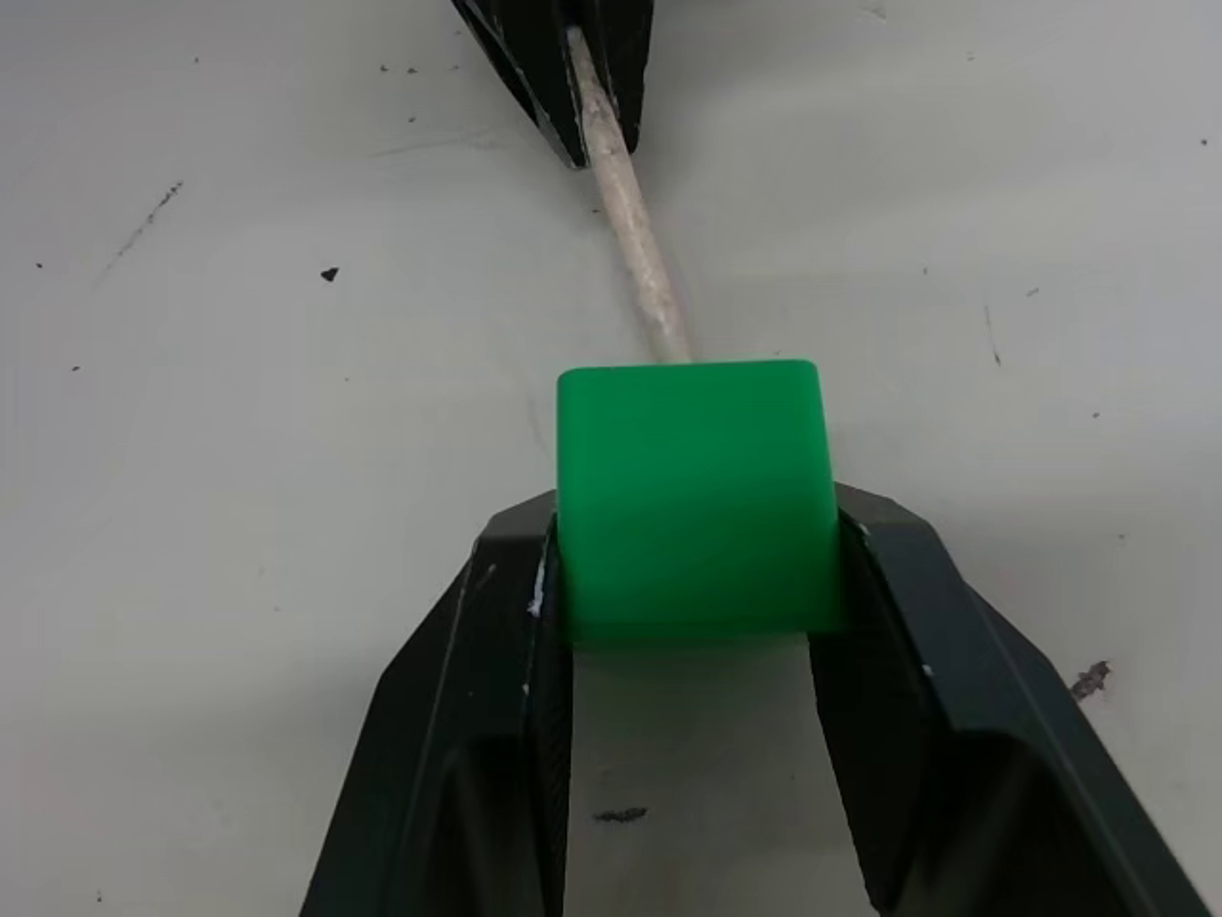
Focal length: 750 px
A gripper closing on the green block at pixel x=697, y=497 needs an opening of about 2.8 centimeters.
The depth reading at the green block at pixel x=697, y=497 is 7.4 centimeters.
